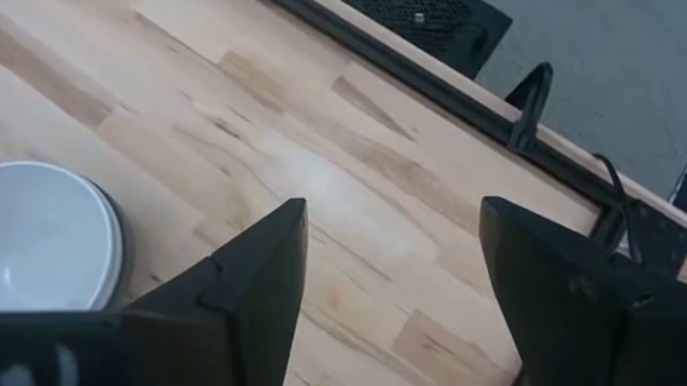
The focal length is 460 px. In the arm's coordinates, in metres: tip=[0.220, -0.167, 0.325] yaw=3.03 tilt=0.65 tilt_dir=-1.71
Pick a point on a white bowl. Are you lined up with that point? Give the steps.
White bowl: pixel (11, 243)
Spot straight below the gripper: (354, 256)
Gap right in the image ≈ -0.275 m
Gap up in the image ≈ 0.006 m
Image right, in the arm's axes = (cos(yaw), sin(yaw)) = (cos(3.03), sin(3.03)) = (-0.994, 0.111)
Image up, in the arm's axes = (-sin(yaw), cos(yaw)) = (-0.111, -0.994)
Move = gap right · image right + gap up · image up = -0.275 · (-0.994, 0.111) + 0.006 · (-0.111, -0.994) = (0.273, -0.036) m
Goal = tip + move = (0.220, -0.167) + (0.273, -0.036) = (0.493, -0.203) m
Length of the move = √(0.273² + (-0.036)²) = 0.275 m
Lined up (within 0.02 m)? 0.275 ≥ 0.02, so no
